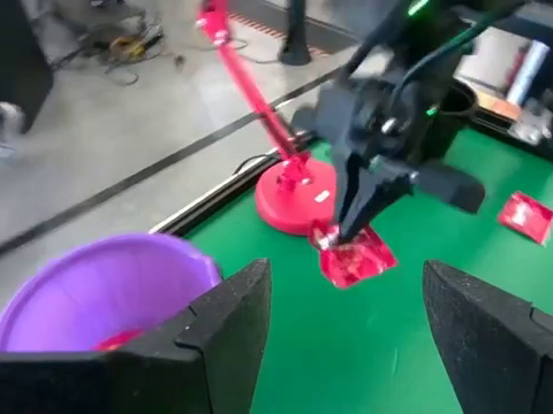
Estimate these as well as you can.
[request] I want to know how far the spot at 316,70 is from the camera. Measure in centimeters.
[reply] The camera sees the spot at 316,70 at a depth of 270.1 centimetres.
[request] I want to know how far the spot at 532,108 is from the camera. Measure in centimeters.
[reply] The camera sees the spot at 532,108 at a depth of 73.1 centimetres.
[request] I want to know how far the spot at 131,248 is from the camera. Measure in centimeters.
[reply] The camera sees the spot at 131,248 at a depth of 36.0 centimetres.
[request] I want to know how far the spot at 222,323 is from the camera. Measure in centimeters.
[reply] The camera sees the spot at 222,323 at a depth of 6.8 centimetres.
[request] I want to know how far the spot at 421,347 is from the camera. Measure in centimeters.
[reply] The camera sees the spot at 421,347 at a depth of 41.2 centimetres.
